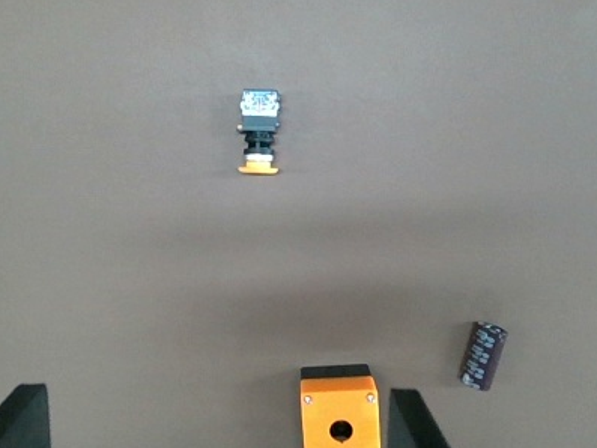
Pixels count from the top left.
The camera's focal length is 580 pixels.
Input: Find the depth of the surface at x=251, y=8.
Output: ~556mm
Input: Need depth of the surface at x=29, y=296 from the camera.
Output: ~602mm
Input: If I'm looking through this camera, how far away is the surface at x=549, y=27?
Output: ~560mm
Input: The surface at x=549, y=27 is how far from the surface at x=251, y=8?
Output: ~286mm
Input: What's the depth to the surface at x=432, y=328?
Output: ~607mm
